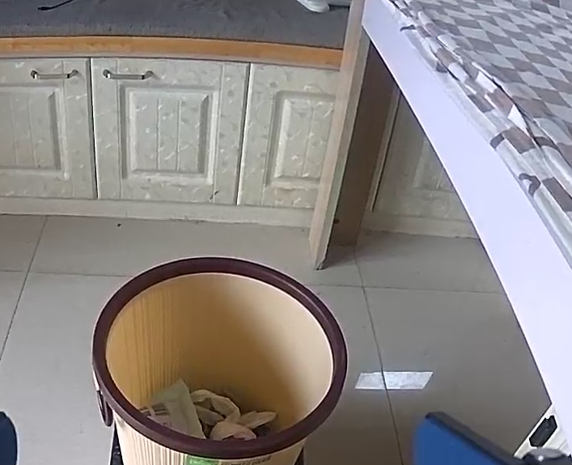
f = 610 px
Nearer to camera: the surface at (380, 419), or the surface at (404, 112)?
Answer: the surface at (380, 419)
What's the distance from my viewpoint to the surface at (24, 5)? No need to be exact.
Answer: roughly 1290 millimetres
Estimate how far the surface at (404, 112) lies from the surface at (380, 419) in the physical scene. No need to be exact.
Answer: roughly 711 millimetres
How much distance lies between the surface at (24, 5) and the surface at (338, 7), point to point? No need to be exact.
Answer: roughly 775 millimetres
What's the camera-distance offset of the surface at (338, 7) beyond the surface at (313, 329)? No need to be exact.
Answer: roughly 799 millimetres
